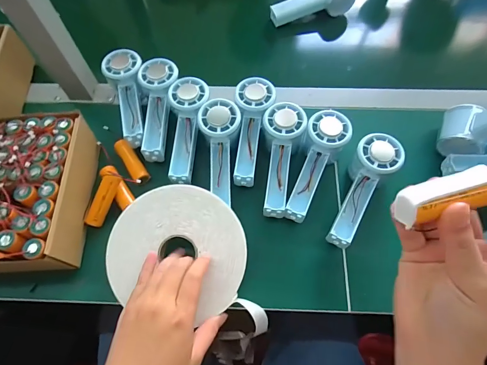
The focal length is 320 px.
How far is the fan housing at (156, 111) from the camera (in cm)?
45.7
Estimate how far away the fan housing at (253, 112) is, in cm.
45.1
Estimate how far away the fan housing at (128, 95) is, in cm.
47.3
